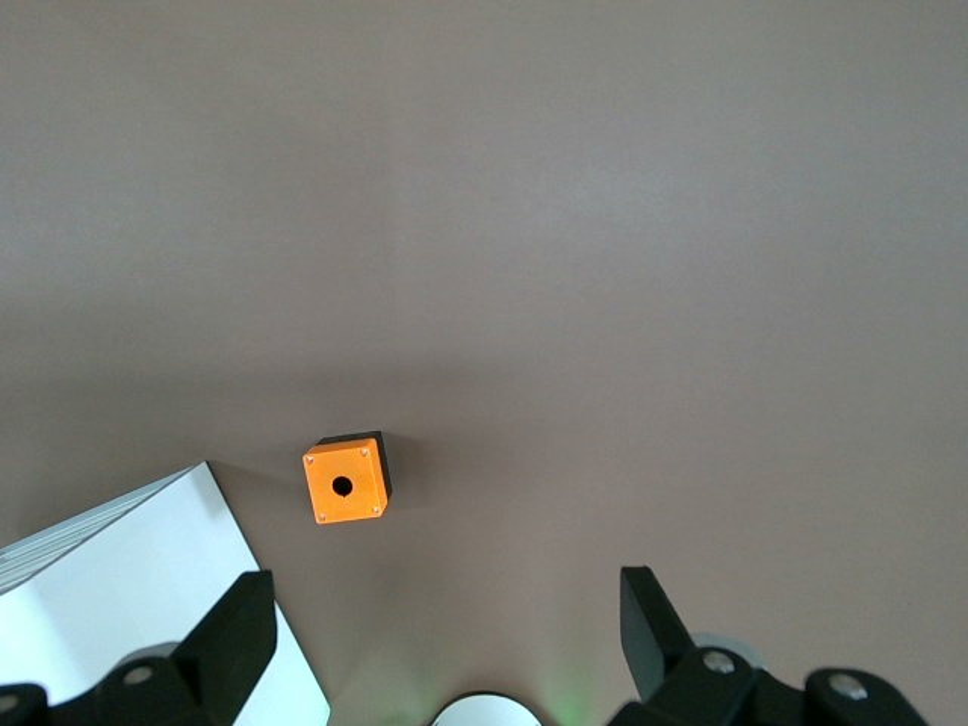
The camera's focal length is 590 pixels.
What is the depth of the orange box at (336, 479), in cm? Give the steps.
True span: about 8.3 cm
Endpoints: (308, 485), (387, 471)
Span in pixels = sqrt((387 - 308)^2 + (485 - 471)^2) = 80 px
Distance from the camera = focal length * true span / span in pixels = 590 * 8.3 / 80 = 61.2 cm
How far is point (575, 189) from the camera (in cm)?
61.2
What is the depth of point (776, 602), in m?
0.679
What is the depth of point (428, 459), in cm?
66.8
